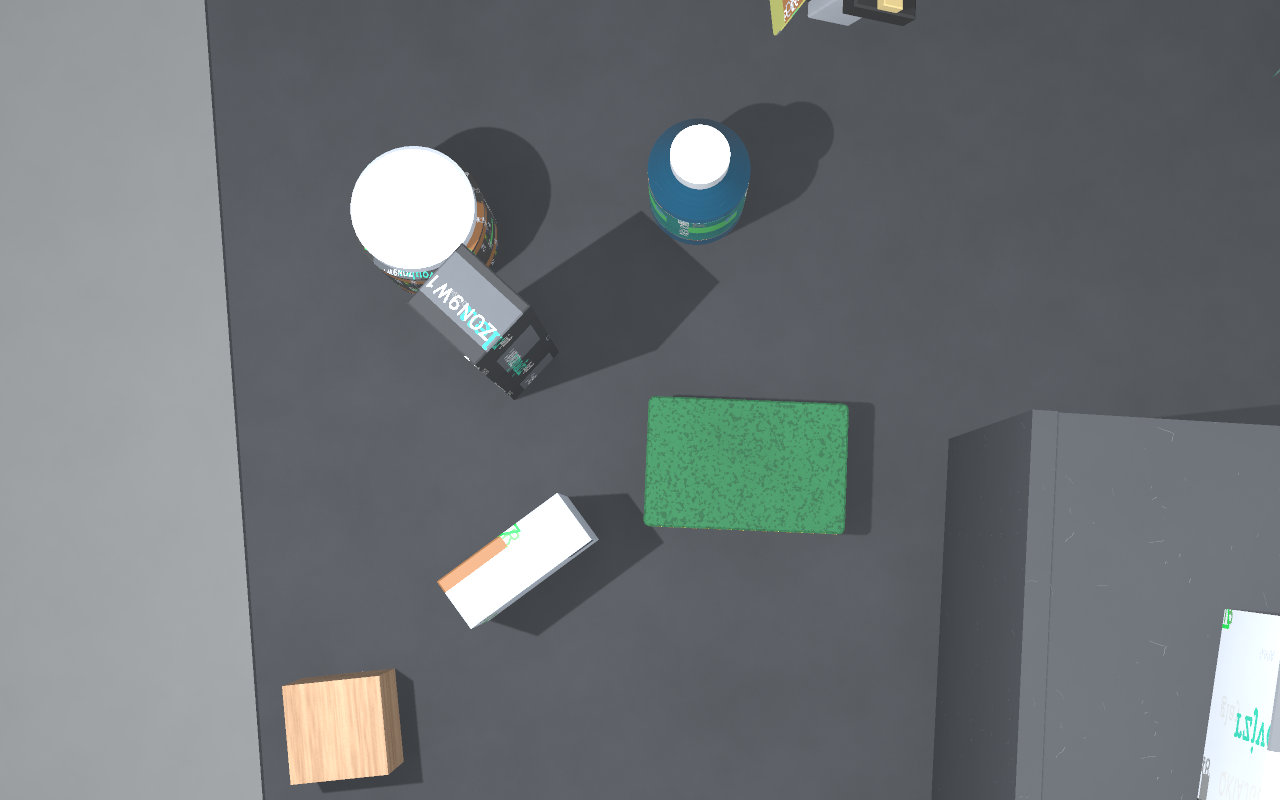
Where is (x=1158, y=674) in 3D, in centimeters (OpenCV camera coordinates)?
(21.7, 11.5, 71.8)

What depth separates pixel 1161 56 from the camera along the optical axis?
3.158 feet

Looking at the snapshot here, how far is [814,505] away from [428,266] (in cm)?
24.1

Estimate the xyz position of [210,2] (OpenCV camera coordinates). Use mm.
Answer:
(-244, -226, 975)

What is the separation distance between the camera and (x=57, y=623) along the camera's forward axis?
155.2cm

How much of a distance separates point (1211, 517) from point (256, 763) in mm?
1041

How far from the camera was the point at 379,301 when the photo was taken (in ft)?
3.149

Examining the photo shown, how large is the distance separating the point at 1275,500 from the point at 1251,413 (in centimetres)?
23.6

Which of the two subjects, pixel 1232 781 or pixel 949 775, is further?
pixel 949 775

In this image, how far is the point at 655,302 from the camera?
37.67 inches

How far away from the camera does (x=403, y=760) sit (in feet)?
3.081

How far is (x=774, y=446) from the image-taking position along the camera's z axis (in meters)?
0.919

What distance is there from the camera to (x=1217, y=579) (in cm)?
72.1

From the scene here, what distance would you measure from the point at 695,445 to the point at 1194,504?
0.283 m

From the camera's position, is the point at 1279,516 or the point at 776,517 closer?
the point at 1279,516

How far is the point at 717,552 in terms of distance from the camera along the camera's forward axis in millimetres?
945
